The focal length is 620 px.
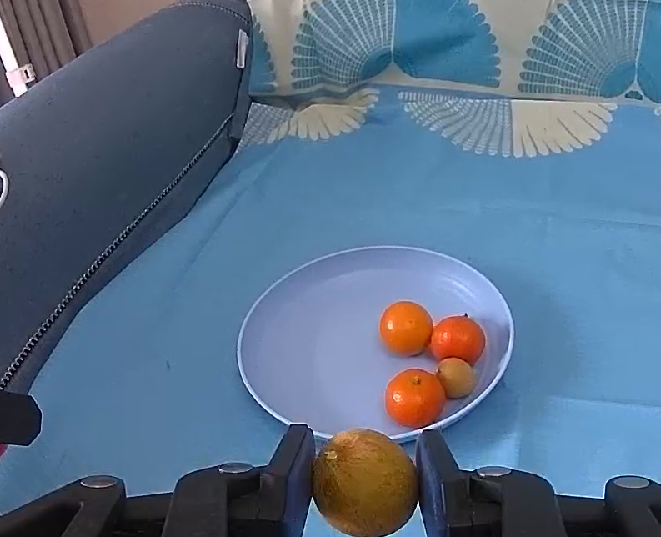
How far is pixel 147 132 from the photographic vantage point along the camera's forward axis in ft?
1.998

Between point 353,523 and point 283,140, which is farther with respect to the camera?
point 283,140

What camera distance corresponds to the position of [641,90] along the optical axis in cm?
65.2

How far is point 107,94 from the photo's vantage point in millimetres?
594

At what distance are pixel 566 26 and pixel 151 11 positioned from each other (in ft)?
2.444

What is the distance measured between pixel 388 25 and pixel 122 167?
358 millimetres

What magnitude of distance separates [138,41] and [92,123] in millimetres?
183

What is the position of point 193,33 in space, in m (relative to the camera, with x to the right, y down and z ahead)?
(-0.170, -0.289, 0.722)

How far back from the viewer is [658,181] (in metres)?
0.560

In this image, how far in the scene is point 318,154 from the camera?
695mm

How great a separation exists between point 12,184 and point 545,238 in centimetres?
45.4

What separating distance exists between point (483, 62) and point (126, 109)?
410mm

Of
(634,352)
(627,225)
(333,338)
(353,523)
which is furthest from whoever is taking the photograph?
(627,225)

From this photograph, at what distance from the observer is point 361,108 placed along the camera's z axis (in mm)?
753

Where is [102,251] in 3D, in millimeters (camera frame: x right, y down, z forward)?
(-210, -17, 548)

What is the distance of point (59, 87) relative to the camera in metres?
0.590

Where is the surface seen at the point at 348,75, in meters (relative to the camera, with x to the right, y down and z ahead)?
(0.020, -0.241, 0.756)

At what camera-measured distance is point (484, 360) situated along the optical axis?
0.411 metres

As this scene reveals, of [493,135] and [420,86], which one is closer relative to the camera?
[493,135]

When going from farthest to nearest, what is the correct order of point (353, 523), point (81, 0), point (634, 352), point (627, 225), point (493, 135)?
point (81, 0)
point (493, 135)
point (627, 225)
point (634, 352)
point (353, 523)

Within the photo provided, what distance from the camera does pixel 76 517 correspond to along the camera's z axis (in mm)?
79

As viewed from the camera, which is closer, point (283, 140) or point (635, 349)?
point (635, 349)

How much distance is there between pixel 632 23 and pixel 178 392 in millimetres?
615
